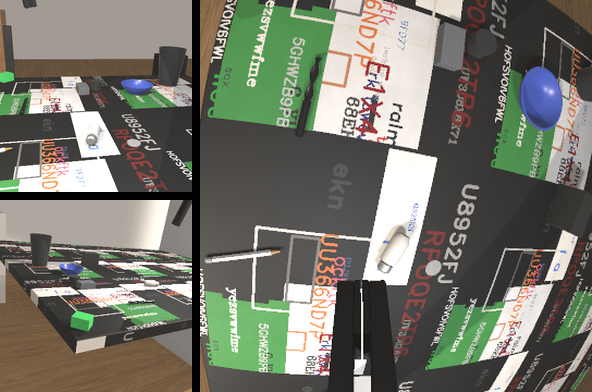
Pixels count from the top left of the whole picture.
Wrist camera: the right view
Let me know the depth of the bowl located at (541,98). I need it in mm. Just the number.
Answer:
379
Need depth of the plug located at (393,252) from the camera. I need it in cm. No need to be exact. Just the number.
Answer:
34
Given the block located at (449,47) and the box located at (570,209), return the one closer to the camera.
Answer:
block
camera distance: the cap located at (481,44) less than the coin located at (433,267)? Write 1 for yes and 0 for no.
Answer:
1
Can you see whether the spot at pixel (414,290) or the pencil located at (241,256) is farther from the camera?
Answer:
spot at pixel (414,290)
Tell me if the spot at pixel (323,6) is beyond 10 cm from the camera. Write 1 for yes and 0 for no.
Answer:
1
